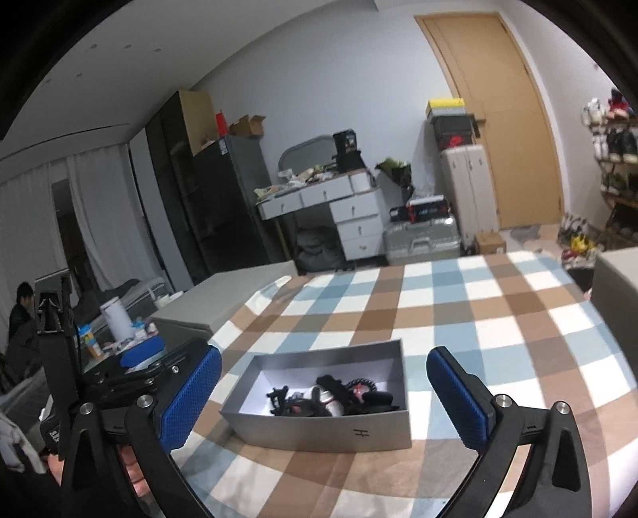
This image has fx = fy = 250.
Estimate the camera's range to the grey jewelry box at (361, 432).

Looks like 0.17 meters.

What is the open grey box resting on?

A table with a checked cloth

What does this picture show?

A robot or hand-held gripper with blue pads is in front of an open grey box of small dark items on a checked tablecloth, in a lived-in room.

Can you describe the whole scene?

An open grey box holding small, mostly dark items sits on a table with a brown, blue and white checked cloth, with black gripper jaws with blue pads in the foreground. Behind it are a white desk with drawers, a dark cabinet, suitcases, a wooden door and a rack of shoes. A person with dark hair is at the left, near white curtains.

Please compute the straight-line distance between pixel (270, 191) and the grey jewelry box at (361, 432).

About 2.13 meters apart.

